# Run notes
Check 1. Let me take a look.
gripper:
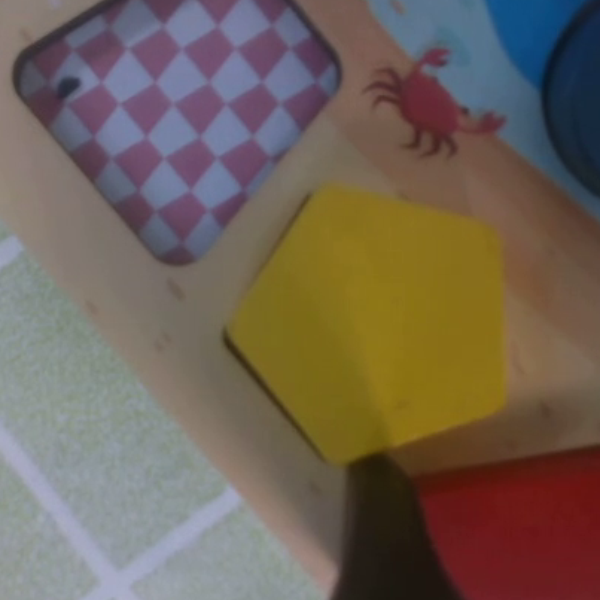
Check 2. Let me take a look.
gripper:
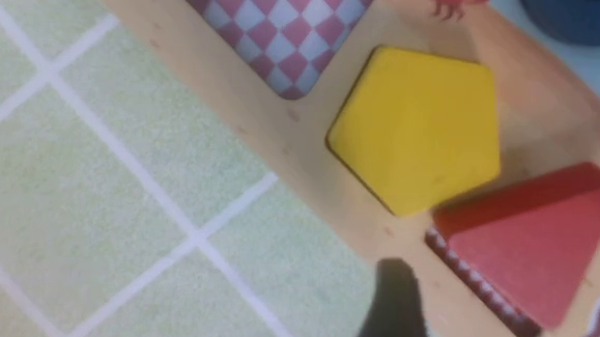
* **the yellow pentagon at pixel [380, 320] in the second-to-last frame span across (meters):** 0.04
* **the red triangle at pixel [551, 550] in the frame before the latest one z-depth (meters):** 0.12
